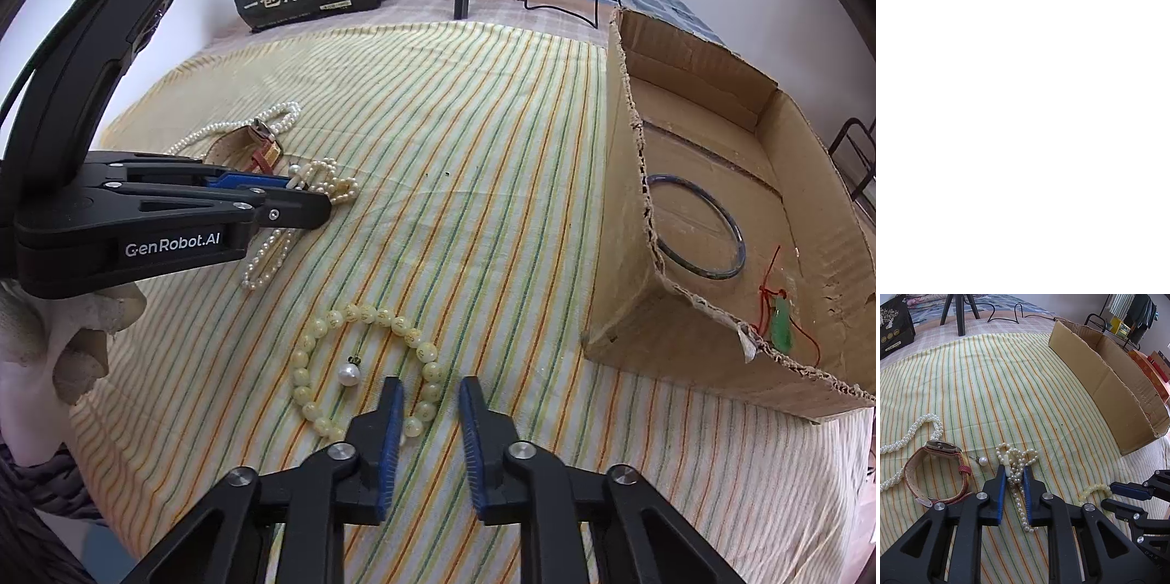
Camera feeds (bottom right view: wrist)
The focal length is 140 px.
[request] Estimate the real-world distance between the surface at (1081,329) and the surface at (1014,521). Use cm. A rough figure will do.
[reply] ~36 centimetres
[request] Quick one: depth of the surface at (1041,500)? Use cm. A rough figure will do.
[reply] ~8 centimetres
[request] When you look at this picture and think about how far things are from the camera, which would you say is nearer, the surface at (905,417) or the surface at (1081,329)?
[reply] The surface at (905,417)
[request] What is the distance between the camera and the surface at (968,481)? Use cm. A rough figure will do.
[reply] ~10 centimetres
[request] For this photo, is the surface at (1062,350) or the surface at (973,424) closer to the camera?
[reply] The surface at (973,424)
